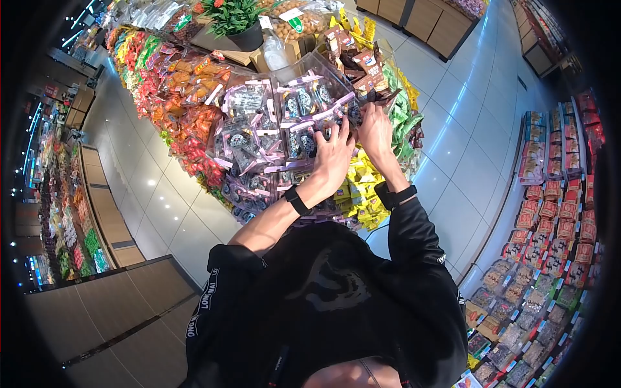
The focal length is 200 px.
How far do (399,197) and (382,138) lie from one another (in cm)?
13.5

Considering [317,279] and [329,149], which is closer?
[317,279]

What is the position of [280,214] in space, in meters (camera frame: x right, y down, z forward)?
(-0.053, 0.040, 0.374)

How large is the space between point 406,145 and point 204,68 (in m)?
0.740

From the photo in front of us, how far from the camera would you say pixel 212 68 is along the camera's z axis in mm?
417

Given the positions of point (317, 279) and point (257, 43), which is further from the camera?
point (257, 43)

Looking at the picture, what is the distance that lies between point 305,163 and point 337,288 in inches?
11.53

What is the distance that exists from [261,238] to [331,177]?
0.599 ft

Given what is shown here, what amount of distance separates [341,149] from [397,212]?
0.188 m

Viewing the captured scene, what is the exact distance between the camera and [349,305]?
26.0 cm

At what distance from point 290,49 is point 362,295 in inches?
22.36

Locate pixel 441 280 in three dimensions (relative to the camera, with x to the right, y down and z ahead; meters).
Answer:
(0.242, 0.159, 0.275)

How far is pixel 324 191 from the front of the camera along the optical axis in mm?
389

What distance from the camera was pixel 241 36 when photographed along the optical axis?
34.0 centimetres

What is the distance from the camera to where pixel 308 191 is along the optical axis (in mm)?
383

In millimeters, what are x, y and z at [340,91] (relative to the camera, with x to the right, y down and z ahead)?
(91, -290, 503)

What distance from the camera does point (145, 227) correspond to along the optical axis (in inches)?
75.15

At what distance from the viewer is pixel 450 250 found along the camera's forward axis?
1463mm

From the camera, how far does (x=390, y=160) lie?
40.2 cm

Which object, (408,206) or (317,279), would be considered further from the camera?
(408,206)

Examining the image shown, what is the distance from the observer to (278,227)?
1.239ft
